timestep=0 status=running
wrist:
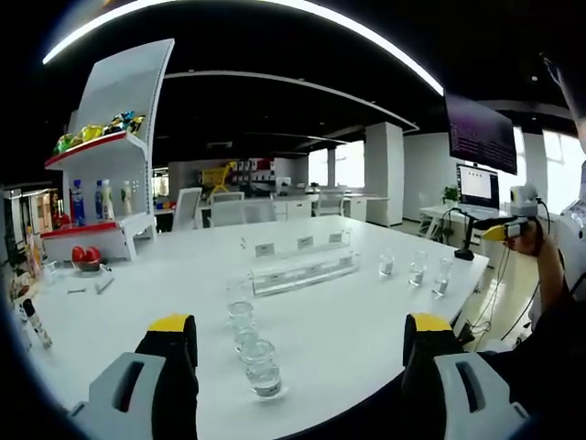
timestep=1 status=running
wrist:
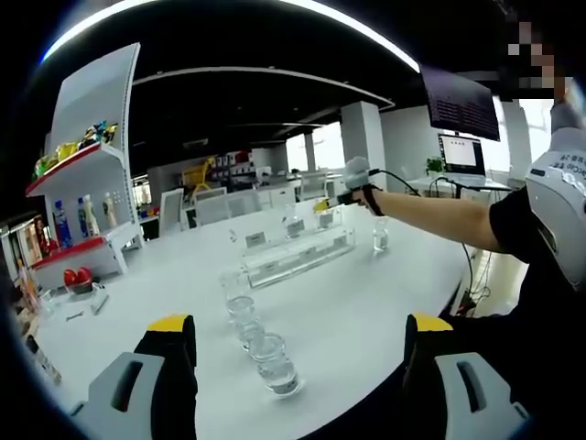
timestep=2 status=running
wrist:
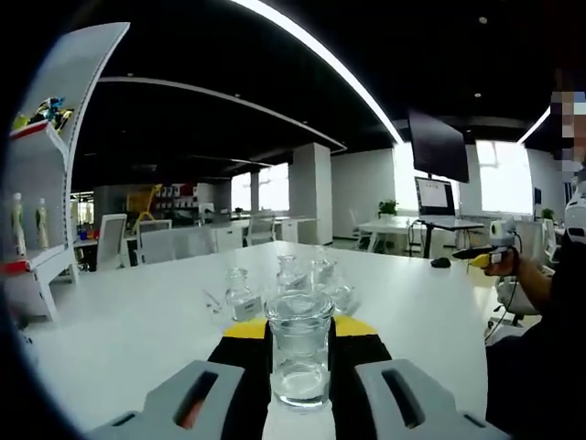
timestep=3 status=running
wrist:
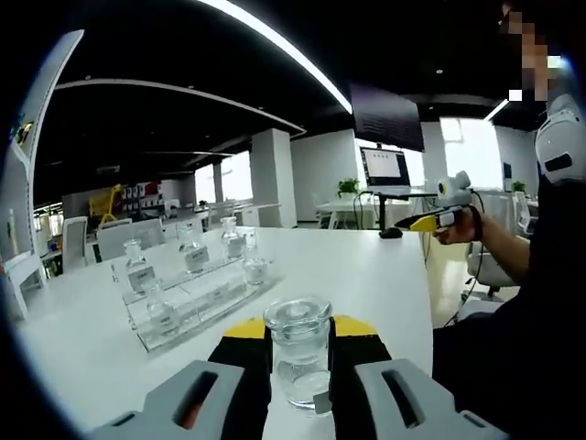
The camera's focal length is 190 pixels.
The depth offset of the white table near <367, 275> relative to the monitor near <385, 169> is -554 millimetres.
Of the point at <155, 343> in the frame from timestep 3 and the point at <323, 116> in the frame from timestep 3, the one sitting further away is the point at <323, 116> in the frame from timestep 3.
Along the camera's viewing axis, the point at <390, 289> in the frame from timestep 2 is 529 millimetres out.
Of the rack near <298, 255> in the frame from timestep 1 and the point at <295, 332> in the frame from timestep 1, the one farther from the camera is the rack near <298, 255> in the frame from timestep 1.
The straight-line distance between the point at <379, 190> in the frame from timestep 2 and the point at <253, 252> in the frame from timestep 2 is 4557 millimetres.
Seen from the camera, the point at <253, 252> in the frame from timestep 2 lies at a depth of 1077 millimetres.
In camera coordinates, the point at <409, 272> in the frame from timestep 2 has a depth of 644 millimetres.
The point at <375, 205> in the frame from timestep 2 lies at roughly 4887 millimetres from the camera.
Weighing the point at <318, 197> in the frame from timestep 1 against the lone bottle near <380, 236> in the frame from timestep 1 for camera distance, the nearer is the lone bottle near <380, 236> in the frame from timestep 1.
